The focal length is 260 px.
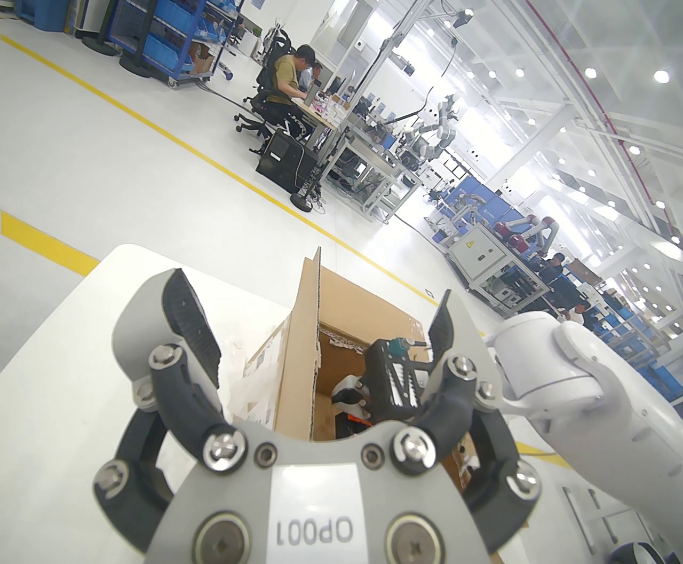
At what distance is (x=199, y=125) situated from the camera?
246.9 cm

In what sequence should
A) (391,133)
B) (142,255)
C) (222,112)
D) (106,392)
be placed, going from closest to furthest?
(106,392) < (142,255) < (222,112) < (391,133)

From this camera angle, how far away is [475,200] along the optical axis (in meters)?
5.66

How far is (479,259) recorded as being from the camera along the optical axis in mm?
4401

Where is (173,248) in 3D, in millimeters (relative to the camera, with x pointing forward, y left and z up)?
(1335, 803, 155)

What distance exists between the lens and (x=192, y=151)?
207.5 cm

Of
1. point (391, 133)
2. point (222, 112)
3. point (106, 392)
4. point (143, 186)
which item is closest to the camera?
point (106, 392)

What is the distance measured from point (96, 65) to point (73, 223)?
2.15 metres

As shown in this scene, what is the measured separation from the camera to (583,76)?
3855mm

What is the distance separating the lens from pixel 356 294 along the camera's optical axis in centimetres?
47.8

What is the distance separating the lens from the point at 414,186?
3964 millimetres

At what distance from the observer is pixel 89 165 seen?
4.305ft

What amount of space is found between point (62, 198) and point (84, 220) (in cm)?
15.4

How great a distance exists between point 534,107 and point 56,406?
844.7cm

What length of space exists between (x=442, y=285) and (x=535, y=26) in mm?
4451

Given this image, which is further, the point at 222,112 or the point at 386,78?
the point at 386,78

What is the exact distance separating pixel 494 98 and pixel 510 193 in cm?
230.8

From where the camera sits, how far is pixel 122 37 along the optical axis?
2227mm

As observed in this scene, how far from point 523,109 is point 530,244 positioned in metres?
3.61

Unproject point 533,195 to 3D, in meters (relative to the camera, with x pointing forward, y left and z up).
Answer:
(6.369, -5.413, 2.127)

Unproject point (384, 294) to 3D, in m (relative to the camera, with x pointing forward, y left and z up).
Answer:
(2.465, -0.580, -0.158)

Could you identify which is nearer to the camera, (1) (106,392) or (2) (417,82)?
(1) (106,392)

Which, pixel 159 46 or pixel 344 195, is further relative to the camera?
pixel 344 195
